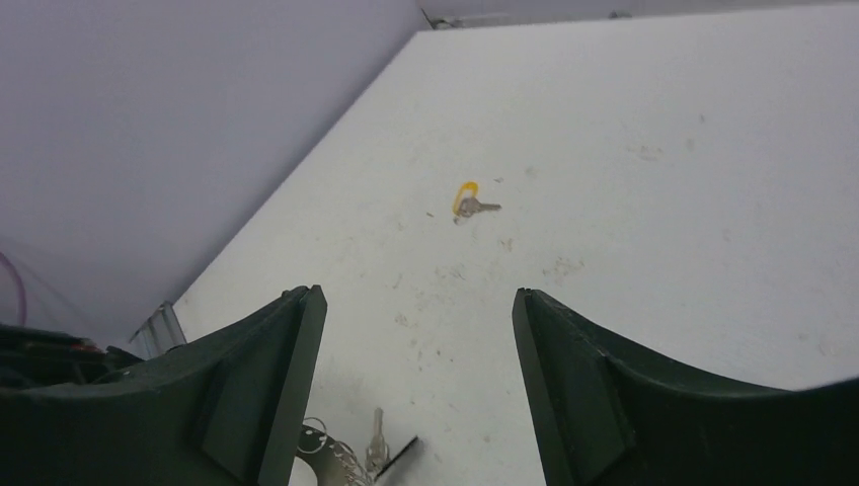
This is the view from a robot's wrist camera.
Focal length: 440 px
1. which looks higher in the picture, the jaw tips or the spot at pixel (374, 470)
In the picture, the jaw tips appear higher than the spot at pixel (374, 470).
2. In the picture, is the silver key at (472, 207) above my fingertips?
Yes.
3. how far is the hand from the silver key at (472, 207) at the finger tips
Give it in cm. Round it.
36cm, roughly.
